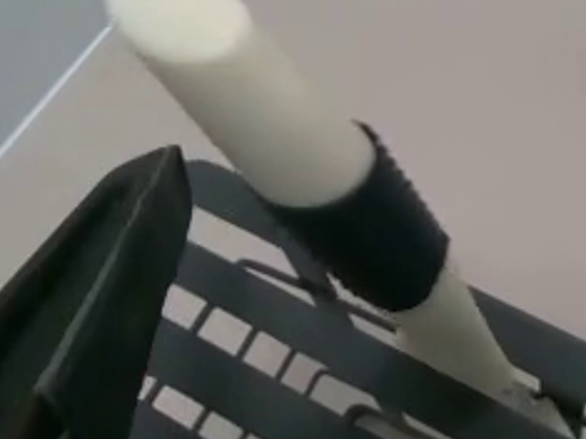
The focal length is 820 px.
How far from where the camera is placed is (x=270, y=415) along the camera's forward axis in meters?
0.139

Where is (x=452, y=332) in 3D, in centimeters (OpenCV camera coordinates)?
(2.5, 1.8, 12.4)

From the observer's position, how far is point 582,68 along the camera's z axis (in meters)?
0.410

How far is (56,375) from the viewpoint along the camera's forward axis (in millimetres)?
86

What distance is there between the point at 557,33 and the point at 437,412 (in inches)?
13.57

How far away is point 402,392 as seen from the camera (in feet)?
0.454

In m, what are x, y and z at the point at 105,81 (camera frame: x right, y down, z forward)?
(-0.109, -0.084, 0.515)

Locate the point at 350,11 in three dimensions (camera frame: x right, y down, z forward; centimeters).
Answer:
(3.6, -12.5, 48.6)

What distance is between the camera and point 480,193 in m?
0.388

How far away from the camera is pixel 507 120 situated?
407 mm

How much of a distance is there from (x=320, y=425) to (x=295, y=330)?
1.9cm

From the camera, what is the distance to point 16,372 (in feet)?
0.291

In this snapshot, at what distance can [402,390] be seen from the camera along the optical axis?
5.46 inches

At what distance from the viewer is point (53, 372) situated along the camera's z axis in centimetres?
8.7

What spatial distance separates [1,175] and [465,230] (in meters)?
0.274
